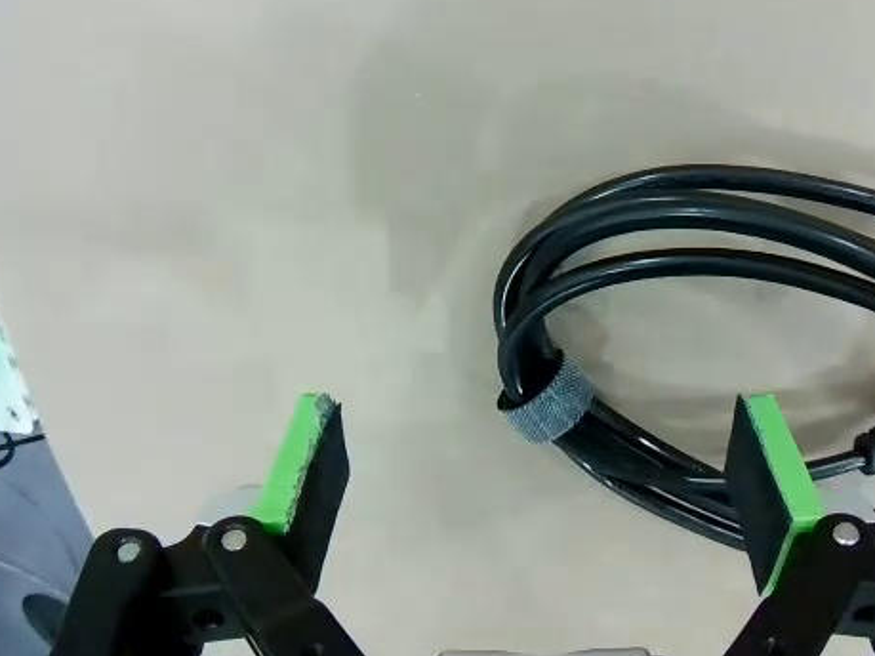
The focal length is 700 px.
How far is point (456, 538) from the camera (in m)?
0.204
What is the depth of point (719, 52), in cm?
15.3
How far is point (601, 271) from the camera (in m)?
0.158
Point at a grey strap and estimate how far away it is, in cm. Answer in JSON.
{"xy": [546, 399], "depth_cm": 16.0}
